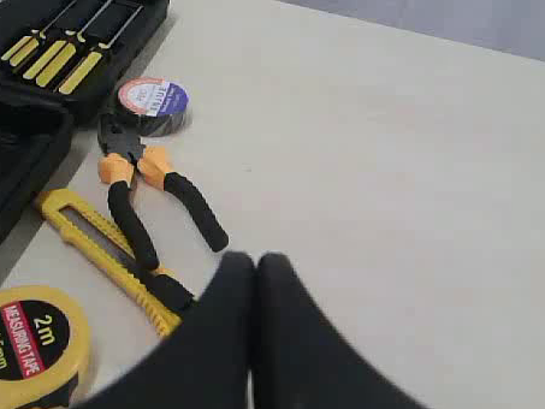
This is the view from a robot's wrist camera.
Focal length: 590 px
**Question:** Is pixel (350, 217) set back farther from the camera than the utility knife @ (88, 229)?
**Answer:** Yep.

**Question:** Which is the far one, pixel (86, 362) or pixel (137, 166)?
**Answer:** pixel (137, 166)

**Question:** Could you check which is nearer to the camera, pixel (199, 106) or pixel (102, 232)?
**Answer:** Pixel (102, 232).

**Question:** Which one is more distant from the lens: pixel (490, 244) or pixel (36, 203)?
**Answer:** Pixel (490, 244) is more distant.

**Question:** Calculate the distance from the utility knife @ (88, 229) to pixel (137, 166).
**Answer:** Roughly 5.9 cm in a straight line.

**Question:** What's the as-the-crow-flies distance from pixel (199, 106) to pixel (490, 244)?
**Answer:** It's about 23.2 cm.

